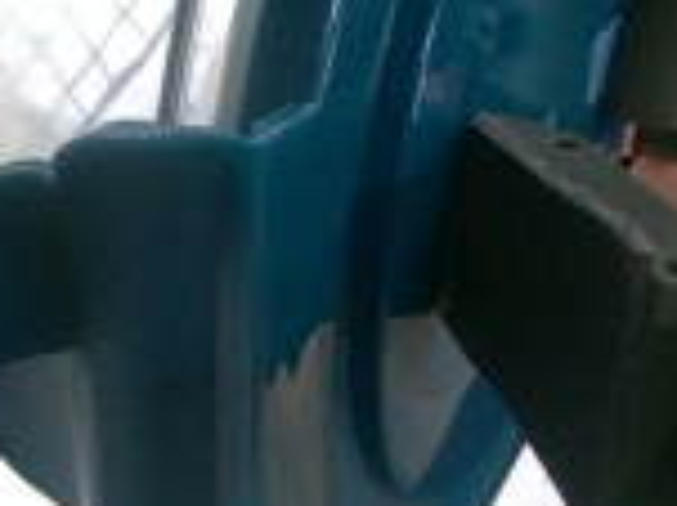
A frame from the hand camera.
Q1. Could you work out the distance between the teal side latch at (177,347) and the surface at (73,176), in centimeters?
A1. My estimate is 1.8 centimeters.

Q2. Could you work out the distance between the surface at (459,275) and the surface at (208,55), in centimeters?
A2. My estimate is 4.3 centimeters.

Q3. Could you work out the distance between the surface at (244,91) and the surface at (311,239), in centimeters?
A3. My estimate is 1.5 centimeters.

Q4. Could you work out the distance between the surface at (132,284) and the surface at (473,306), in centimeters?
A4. My estimate is 4.4 centimeters.

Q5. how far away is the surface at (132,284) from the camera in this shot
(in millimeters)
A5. 87 millimeters from the camera.

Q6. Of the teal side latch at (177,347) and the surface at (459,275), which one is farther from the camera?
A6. The surface at (459,275) is deeper.

